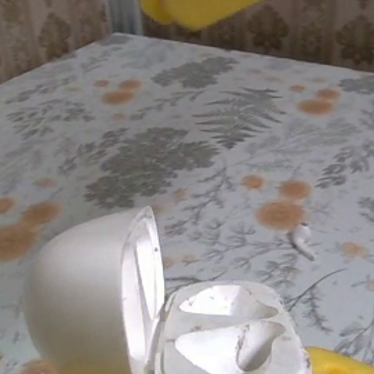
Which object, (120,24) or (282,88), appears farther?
(120,24)

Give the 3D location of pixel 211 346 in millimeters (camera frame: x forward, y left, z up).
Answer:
(73, -3, -22)

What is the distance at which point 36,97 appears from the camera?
2.232 ft

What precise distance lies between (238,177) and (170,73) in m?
0.282

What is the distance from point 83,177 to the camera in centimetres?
51.1

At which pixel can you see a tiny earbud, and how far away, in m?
(303, 245), 0.405 m

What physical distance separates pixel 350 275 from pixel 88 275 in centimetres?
33.8

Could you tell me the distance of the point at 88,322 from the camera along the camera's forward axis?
0.210 feet

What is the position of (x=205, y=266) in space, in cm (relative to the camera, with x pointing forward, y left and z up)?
(39.5, -1.4, -5.8)

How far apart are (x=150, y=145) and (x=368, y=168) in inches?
8.57

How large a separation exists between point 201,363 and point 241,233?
356 millimetres

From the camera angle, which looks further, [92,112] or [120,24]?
[120,24]

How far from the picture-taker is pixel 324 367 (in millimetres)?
79

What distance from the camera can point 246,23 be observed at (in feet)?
2.674

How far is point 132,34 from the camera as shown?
92.2 cm

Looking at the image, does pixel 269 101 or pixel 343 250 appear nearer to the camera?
pixel 343 250

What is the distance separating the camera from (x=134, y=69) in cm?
74.4

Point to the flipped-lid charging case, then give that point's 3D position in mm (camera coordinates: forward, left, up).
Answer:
(232, 366), at (72, -6, -24)

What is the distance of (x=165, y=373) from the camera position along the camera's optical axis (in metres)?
0.064
